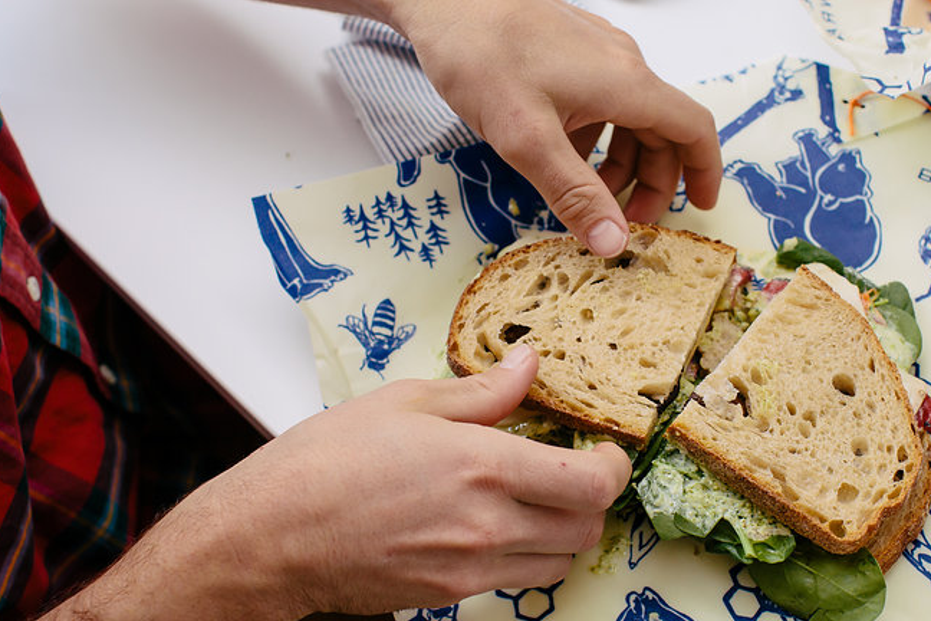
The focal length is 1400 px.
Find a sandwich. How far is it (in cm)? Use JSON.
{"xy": [729, 398], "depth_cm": 54.9}
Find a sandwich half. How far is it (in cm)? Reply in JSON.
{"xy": [812, 421], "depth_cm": 55.1}
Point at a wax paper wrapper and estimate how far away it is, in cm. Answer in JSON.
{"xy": [697, 611], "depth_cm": 52.3}
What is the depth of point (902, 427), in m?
0.54
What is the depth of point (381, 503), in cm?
48.7
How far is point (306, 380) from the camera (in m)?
0.56
